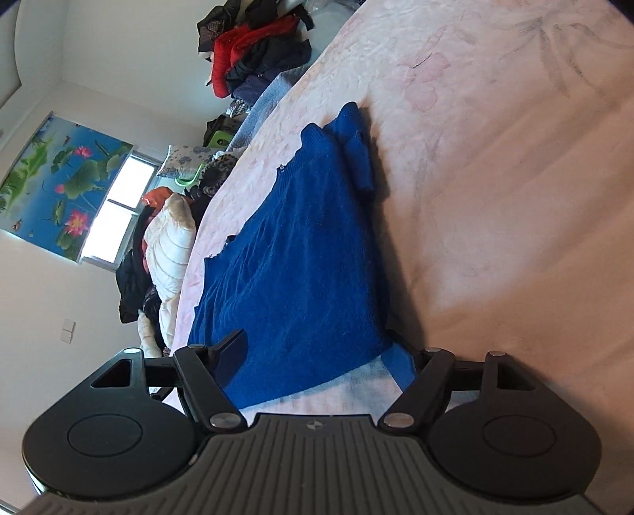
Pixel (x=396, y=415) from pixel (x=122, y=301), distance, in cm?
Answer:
157.0cm
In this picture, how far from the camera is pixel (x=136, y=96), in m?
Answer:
2.260m
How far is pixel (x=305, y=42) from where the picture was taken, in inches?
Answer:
53.5in
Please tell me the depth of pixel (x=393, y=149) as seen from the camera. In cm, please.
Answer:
19.6cm
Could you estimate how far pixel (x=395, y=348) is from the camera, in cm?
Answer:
12.7cm
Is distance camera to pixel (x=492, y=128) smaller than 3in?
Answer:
no
